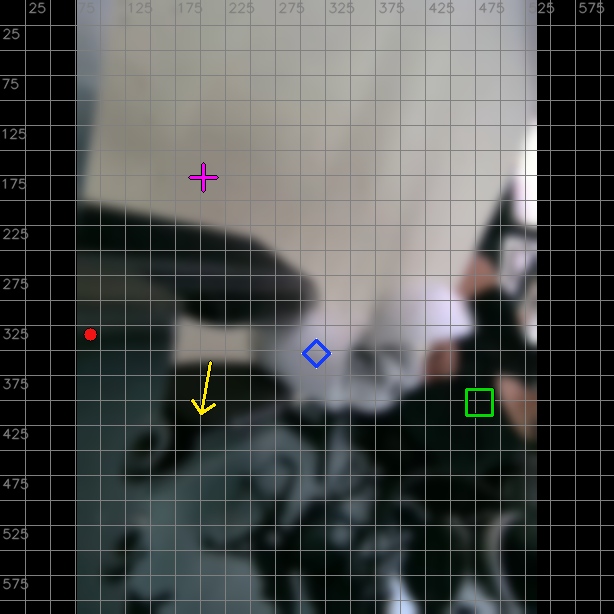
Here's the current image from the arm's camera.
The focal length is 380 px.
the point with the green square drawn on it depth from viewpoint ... 89 cm
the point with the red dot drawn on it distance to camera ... 4 cm
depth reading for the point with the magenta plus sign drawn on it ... 17 cm
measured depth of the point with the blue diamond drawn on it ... 8 cm
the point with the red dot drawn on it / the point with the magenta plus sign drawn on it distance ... 15 cm
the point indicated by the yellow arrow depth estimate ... 6 cm
